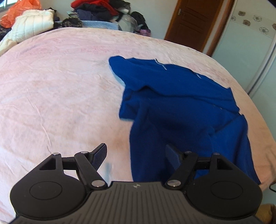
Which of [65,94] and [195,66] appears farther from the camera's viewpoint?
[195,66]

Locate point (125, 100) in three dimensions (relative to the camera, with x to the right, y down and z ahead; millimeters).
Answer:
(-22, -28, 256)

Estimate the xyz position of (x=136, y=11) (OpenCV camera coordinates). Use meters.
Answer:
(0.003, -1.914, 1.838)

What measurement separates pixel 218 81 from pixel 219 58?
1083mm

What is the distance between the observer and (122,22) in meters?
1.601

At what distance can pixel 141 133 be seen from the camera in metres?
0.206

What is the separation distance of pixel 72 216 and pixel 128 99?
237 mm

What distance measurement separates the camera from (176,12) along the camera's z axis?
178.9cm

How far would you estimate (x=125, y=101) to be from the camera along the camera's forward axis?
25.4 centimetres

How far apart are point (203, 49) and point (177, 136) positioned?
292.1cm

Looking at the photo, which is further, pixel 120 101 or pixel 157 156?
pixel 120 101

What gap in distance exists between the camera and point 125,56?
16.45 inches

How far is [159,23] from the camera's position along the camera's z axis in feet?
6.661

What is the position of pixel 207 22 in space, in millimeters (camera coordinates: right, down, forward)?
(1465, -1892, 1850)

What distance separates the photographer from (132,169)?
6.49 inches

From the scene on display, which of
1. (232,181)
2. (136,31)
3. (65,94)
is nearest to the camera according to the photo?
(232,181)

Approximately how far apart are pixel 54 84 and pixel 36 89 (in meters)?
0.049

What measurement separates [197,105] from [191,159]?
0.885 ft

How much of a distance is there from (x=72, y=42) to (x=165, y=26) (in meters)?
2.346

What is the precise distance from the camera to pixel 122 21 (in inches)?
62.73

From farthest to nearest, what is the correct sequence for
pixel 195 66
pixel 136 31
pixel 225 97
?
pixel 136 31 → pixel 195 66 → pixel 225 97

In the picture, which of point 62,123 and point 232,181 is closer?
point 232,181

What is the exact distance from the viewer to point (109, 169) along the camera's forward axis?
0.547 ft
